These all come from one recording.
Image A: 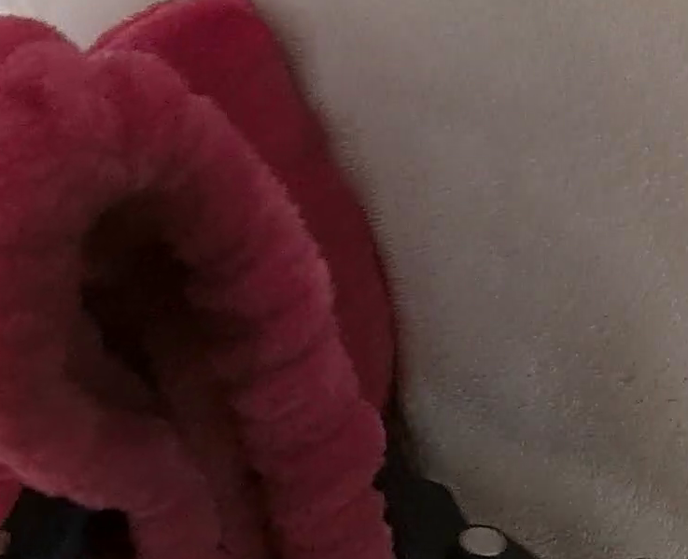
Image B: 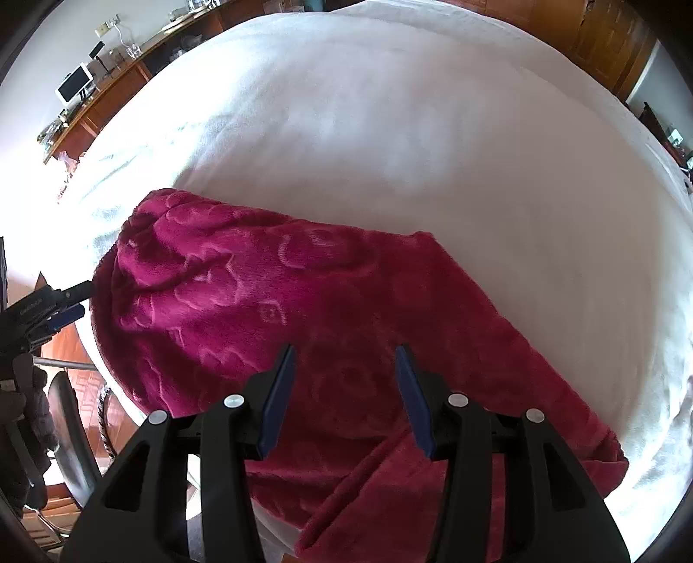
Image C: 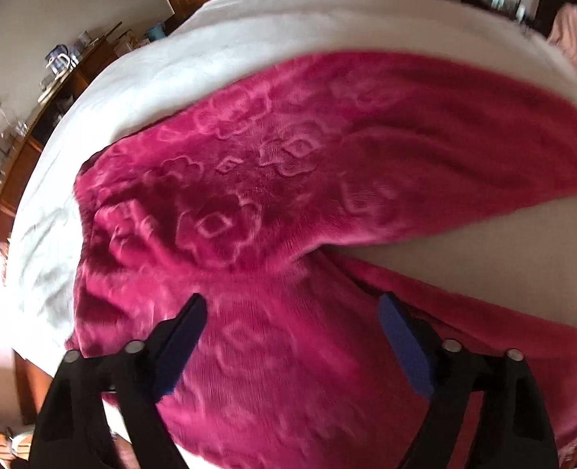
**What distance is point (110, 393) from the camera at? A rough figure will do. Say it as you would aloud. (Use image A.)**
Eight centimetres.

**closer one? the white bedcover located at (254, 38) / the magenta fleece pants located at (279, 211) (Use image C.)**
The magenta fleece pants.

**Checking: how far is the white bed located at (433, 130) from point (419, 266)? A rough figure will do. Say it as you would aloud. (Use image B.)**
Seventeen centimetres.

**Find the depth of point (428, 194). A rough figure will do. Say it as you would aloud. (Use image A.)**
Nine centimetres.

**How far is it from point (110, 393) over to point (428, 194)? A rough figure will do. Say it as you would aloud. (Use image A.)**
Six centimetres.

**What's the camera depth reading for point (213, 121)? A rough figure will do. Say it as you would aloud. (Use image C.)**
Twenty-four centimetres.

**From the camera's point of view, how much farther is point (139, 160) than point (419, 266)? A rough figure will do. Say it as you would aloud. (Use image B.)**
Sixteen centimetres.

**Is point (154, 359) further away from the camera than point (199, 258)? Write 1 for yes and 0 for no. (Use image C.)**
0

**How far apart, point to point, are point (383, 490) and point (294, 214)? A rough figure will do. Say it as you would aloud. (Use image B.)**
Twenty-four centimetres.

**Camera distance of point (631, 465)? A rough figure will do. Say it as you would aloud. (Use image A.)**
Eight centimetres.

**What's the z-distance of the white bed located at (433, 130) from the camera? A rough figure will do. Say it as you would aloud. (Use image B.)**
Twenty-three centimetres.

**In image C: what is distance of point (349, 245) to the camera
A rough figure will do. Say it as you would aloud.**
Twenty centimetres.

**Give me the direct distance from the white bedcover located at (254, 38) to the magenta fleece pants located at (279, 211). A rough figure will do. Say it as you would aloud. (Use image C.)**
Thirty-one centimetres.

